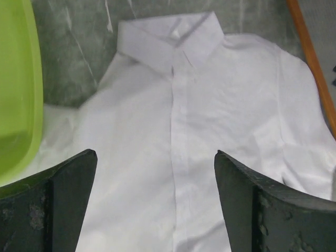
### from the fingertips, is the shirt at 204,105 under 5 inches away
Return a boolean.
False

